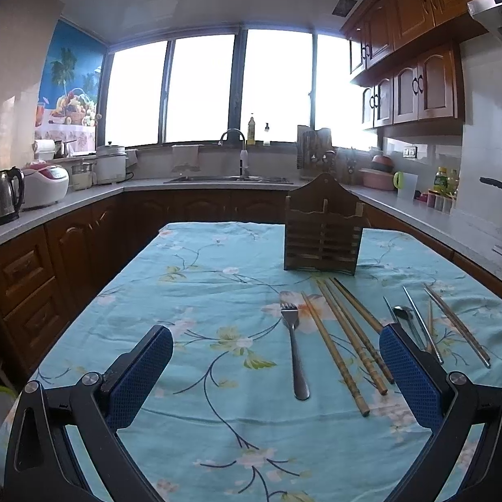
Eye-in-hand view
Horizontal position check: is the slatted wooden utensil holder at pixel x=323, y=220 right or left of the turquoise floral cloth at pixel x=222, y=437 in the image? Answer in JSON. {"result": "right"}
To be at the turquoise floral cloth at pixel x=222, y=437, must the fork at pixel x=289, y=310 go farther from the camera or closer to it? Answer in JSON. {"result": "closer"}
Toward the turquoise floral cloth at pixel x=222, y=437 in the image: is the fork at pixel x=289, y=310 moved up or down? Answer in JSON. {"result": "down"}
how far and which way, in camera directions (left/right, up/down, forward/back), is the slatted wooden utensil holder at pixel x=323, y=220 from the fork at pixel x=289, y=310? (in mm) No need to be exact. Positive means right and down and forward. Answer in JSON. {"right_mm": 66, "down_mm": -137, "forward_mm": 100}
